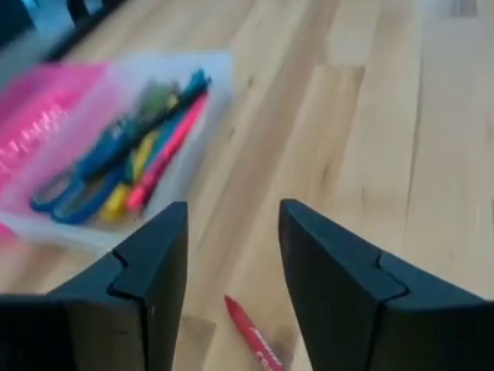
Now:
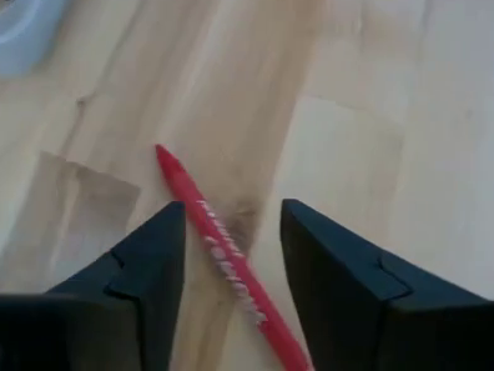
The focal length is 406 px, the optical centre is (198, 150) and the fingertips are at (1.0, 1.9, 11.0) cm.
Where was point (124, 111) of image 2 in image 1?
[206, 276]
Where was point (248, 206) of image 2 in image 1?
[287, 332]
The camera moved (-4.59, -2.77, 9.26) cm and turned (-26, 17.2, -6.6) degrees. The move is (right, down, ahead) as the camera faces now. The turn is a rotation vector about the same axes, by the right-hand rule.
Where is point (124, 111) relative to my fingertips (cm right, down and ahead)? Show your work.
Same point in image 1: (206, 276)
Lens distortion: small
Without the rotation = (206, 276) rotated by (26, -17.2, 6.6) degrees = (77, 80)
Shift in x = 77 − 124 = -47 px
Pixels from centre = 77 − 198 = -121 px
Depth = (focal length × move right − pixels from centre × move ahead) / shift = (406 × (-4.59) − (-121) × 9.26) / (-47) = (-1863.54 − (-1120.46)) / (-47) = -743.08 / (-47) = 15.8 cm
Right of the camera = (x − centre x) × depth / focal length = (124 − 198) × 15.8 / 406 = -2.9 cm
Down from the camera = (y − centre y) × depth / focal length = (111 − 150) × 15.8 / 406 = -1.5 cm
From the fingertips = (right, down, depth) − fingertips = (-2.9, -1.5, 15.8) − (1.0, 1.9, 11.0) = (-3.9, -3.4, 4.8) cm
Is that point where the fingertips would close? no
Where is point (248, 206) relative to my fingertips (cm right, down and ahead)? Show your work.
Same point in image 1: (287, 332)
Lens distortion: small
Without the rotation = (287, 332) rotated by (26, -17.2, 6.6) degrees = (150, 136)
Shift in x = 150 − 248 = -98 px
Pixels from centre = 150 − 198 = -48 px
Depth = (focal length × move right − pixels from centre × move ahead) / shift = (406 × (-4.59) − (-48) × 9.26) / (-98) = (-1863.54 − (-444.48)) / (-98) = -1419.06 / (-98) = 14.5 cm
Right of the camera = (x − centre x) × depth / focal length = (248 − 198) × 14.5 / 406 = 1.8 cm
Down from the camera = (y − centre y) × depth / focal length = (206 − 150) × 14.5 / 406 = 2.0 cm
From the fingertips = (right, down, depth) − fingertips = (1.8, 2.0, 14.5) − (1.0, 1.9, 11.0) = (0.8, 0.1, 3.5) cm
Is that point where the fingertips would close? no
